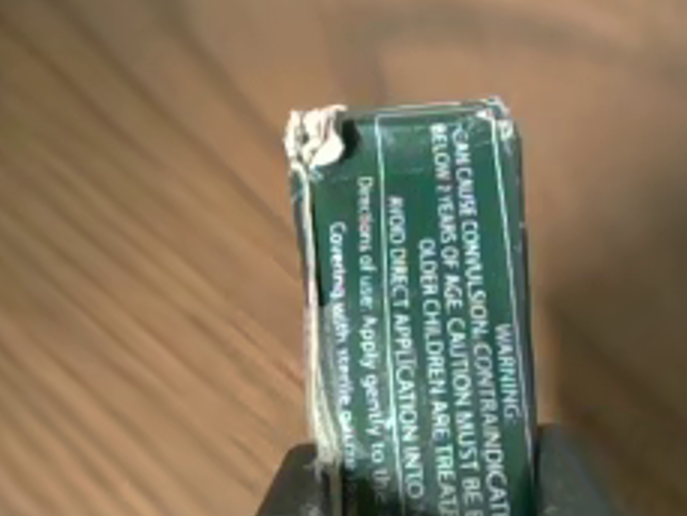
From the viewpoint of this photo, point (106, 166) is 255 millimetres away.
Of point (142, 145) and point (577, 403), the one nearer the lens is point (577, 403).
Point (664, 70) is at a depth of 234 millimetres.
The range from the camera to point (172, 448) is 220 millimetres.
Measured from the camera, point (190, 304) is 234 millimetres away.
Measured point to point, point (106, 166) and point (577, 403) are 132 millimetres apart.
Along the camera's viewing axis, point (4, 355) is 238 millimetres out.
